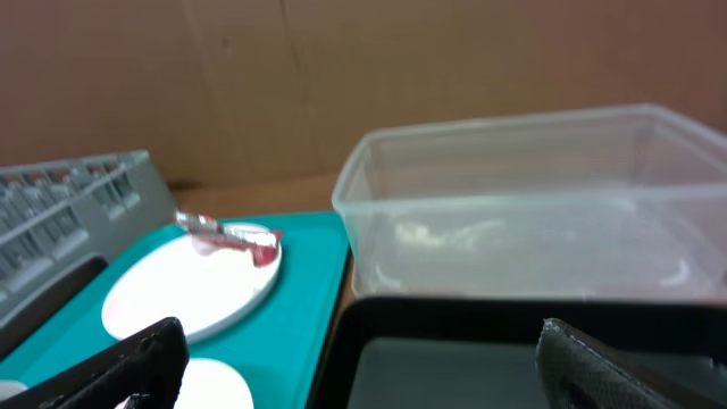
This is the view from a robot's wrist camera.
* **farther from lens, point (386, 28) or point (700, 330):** Point (386, 28)
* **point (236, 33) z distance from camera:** 544 mm
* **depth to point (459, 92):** 562 mm
